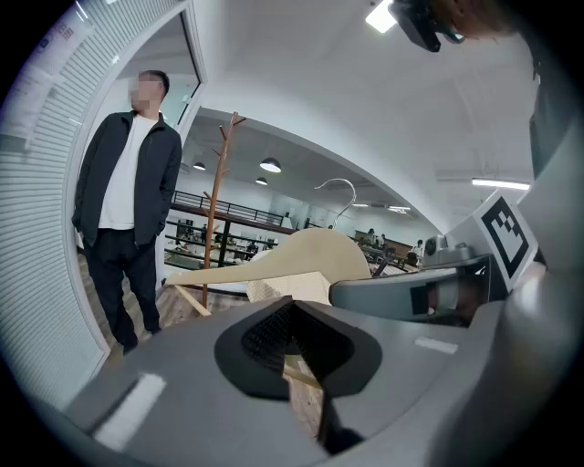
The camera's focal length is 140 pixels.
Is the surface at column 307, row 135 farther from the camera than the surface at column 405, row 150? no
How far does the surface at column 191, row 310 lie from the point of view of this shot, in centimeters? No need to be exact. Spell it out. one hundred seventeen centimetres
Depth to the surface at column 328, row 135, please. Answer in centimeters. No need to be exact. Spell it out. one hundred sixty-nine centimetres
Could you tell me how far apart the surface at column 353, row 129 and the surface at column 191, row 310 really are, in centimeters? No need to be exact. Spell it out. three hundred twenty-eight centimetres
